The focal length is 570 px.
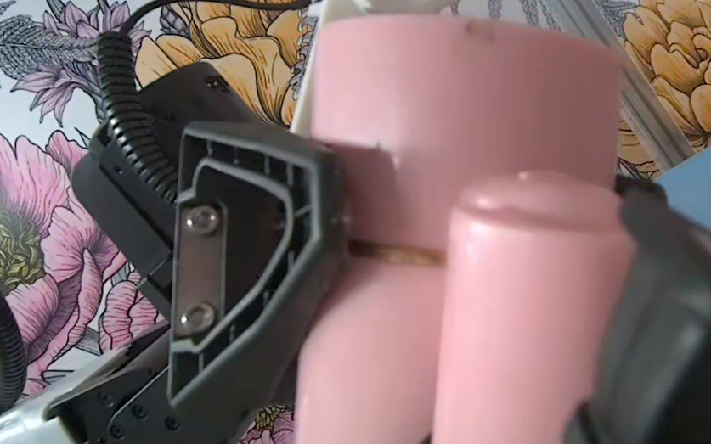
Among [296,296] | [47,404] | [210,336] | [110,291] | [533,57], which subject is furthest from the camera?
[110,291]

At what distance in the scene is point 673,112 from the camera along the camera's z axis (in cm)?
69.2

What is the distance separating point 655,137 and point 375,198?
29.60 inches

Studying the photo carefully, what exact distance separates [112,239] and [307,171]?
0.576 ft

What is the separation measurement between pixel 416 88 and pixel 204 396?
3.53 inches

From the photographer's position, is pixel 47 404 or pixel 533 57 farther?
pixel 47 404

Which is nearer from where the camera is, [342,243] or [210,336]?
[342,243]

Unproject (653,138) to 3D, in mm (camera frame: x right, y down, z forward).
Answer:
(416, -106, 722)

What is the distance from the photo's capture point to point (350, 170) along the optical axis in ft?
0.35

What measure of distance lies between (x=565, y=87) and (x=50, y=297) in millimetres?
703

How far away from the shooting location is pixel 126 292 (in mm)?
706

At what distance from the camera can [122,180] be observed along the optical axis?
0.26m

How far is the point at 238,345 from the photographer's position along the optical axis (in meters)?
0.13

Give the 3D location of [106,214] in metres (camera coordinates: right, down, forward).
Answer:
(-0.093, -0.005, 0.264)

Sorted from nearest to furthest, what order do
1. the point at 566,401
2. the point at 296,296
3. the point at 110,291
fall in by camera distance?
the point at 566,401, the point at 296,296, the point at 110,291

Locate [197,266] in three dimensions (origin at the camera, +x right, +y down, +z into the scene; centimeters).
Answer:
(-3.6, 0.9, 16.0)

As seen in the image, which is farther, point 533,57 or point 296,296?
point 296,296

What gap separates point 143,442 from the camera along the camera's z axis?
0.27 m

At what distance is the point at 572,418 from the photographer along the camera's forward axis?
6.0 centimetres

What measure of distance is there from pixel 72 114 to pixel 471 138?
0.67 meters

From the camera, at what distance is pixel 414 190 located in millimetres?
98

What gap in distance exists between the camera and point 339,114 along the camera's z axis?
10.8cm

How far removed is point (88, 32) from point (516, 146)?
68.3 centimetres
